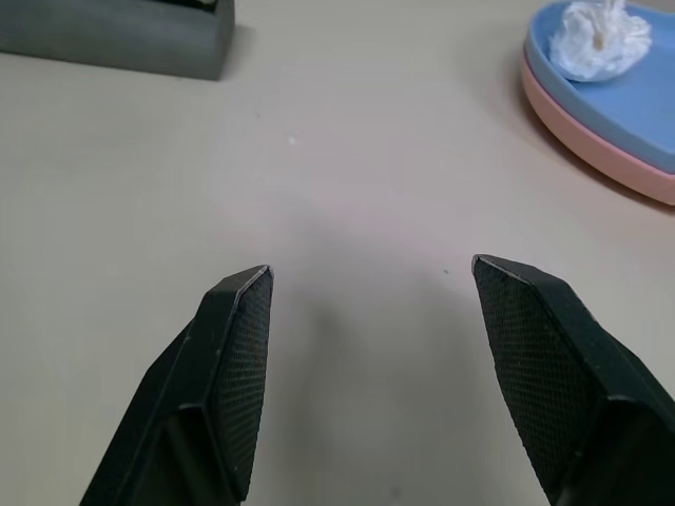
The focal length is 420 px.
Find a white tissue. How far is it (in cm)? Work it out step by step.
Location: (598, 41)
Endpoints: (552, 41), (651, 41)
Apparent span = 651 − 552 = 99 px
Real span ≈ 5.6 cm
Distance = focal length × real span ÷ apparent span = 420 × 5.6 ÷ 99 = 23.8 cm
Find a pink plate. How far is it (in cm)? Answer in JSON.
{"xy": [603, 155], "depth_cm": 21.1}
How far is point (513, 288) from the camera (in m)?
0.080
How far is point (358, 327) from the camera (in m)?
0.146
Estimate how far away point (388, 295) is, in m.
0.157
